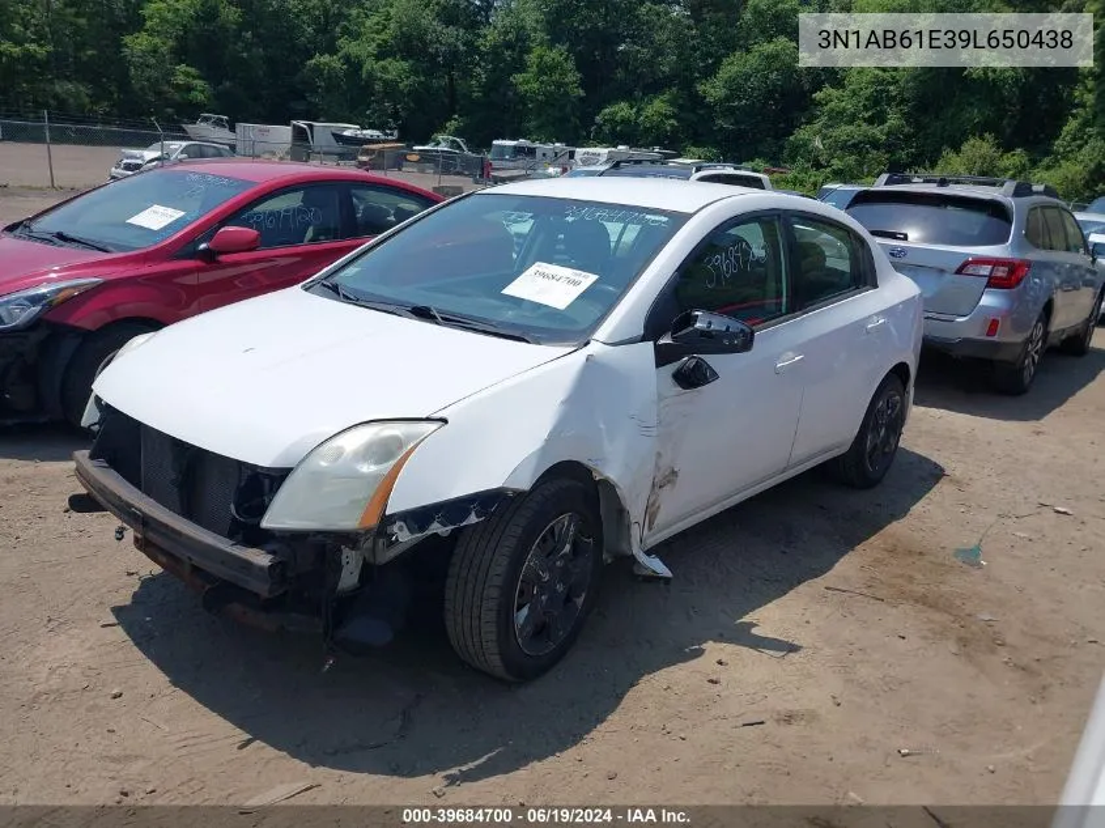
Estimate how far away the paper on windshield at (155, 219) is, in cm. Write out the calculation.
Opposite edges: (125, 221), (184, 212)
Actual span ≈ 37.8 cm
Apparent span = sqrt((184 - 125)^2 + (221 - 212)^2) = 60 px
Focal length ≈ 970 px
Distance = focal length * actual span / apparent span = 970 * 37.8 / 60 = 611.1 cm
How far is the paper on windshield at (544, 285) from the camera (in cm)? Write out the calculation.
Opposite edges: (501, 293), (598, 276)
Actual span ≈ 40.0 cm
Apparent span = sqrt((598 - 501)^2 + (293 - 276)^2) = 98 px
Distance = focal length * actual span / apparent span = 970 * 40.0 / 98 = 395.9 cm
